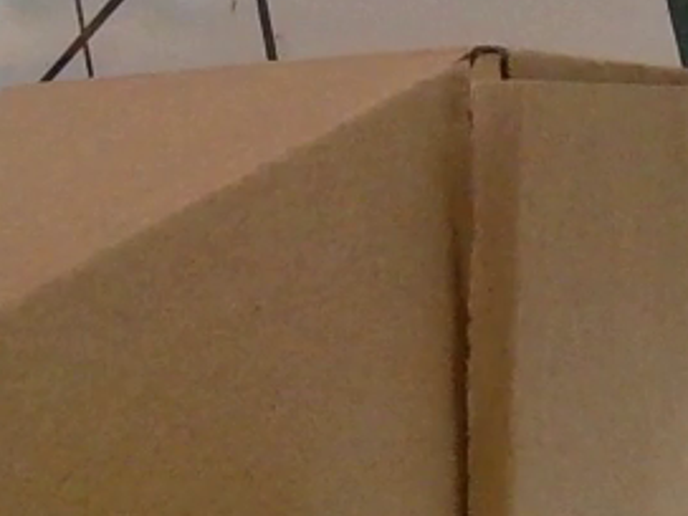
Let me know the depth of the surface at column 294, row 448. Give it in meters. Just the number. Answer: 0.088
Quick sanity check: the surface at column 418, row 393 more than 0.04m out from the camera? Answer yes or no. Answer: Yes
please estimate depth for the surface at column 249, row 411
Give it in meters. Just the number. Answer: 0.085
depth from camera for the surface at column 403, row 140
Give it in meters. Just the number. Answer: 0.093
